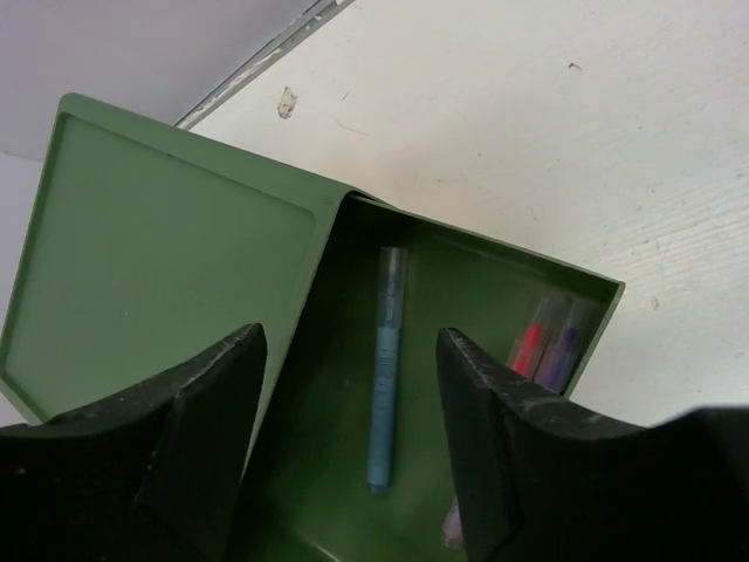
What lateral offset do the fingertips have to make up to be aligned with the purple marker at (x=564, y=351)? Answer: right by 3.3 inches
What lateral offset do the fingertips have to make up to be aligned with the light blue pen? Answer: right by 0.6 inches
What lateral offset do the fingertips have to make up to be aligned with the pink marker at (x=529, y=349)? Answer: right by 2.9 inches
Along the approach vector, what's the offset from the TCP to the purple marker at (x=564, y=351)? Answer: about 0.6 inches
